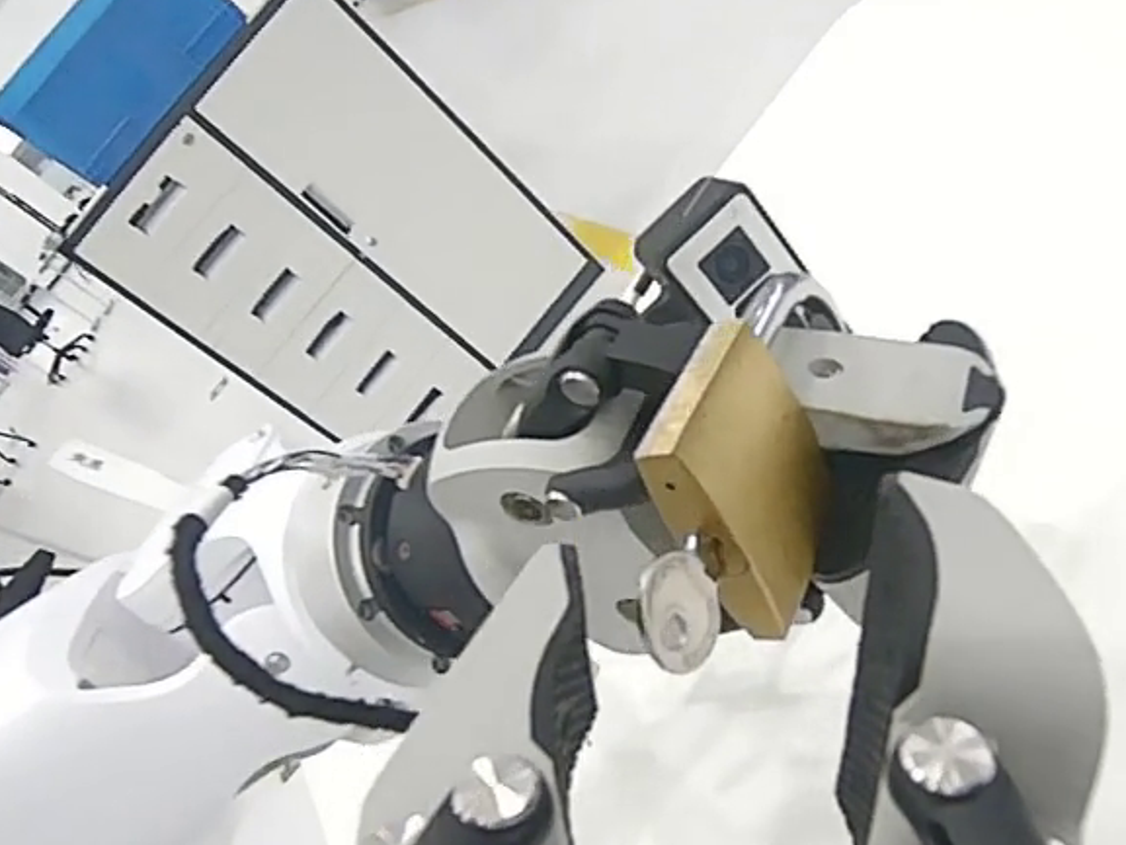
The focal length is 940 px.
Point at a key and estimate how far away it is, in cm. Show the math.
Location: (678, 605)
Edges: (664, 555), (693, 671)
Size in the image = √((693 − 664)² + (671 − 555)²) = 120 px
True size ≈ 1.9 cm
Depth = focal length × true size ÷ size in the image = 940 × 1.9 ÷ 120 = 14.9 cm
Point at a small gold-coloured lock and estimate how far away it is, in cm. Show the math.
Location: (736, 475)
Edges: (682, 371), (803, 596)
Size in the image = √((803 − 682)² + (596 − 371)²) = 255 px
True size ≈ 4.4 cm
Depth = focal length × true size ÷ size in the image = 940 × 4.4 ÷ 255 = 16.2 cm
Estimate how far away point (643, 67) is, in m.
3.138
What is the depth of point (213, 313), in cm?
207.5
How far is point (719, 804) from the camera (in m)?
0.343
